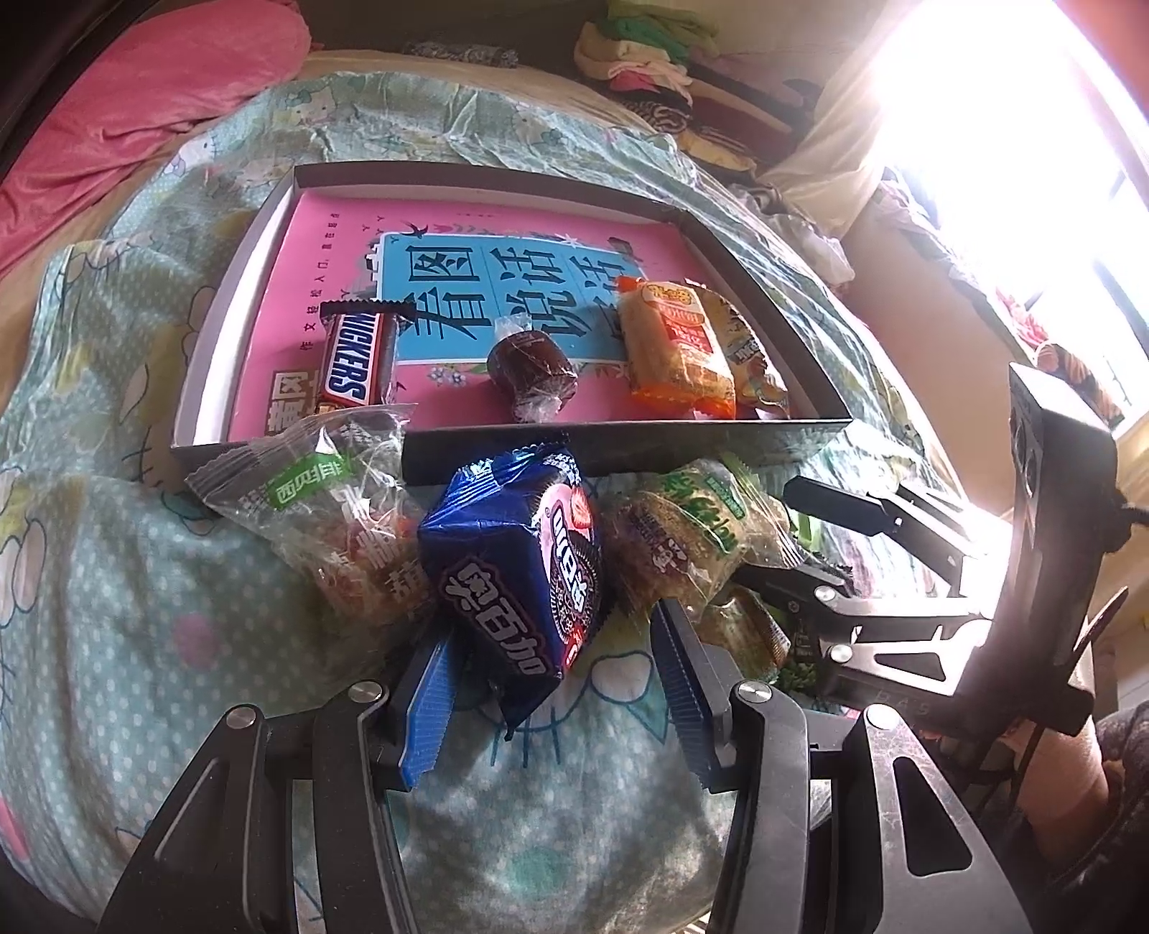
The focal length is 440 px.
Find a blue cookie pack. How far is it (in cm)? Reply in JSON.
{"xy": [508, 546], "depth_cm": 8.9}
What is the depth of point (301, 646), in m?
0.10
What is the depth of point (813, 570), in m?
0.14
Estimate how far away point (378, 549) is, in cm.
9.5
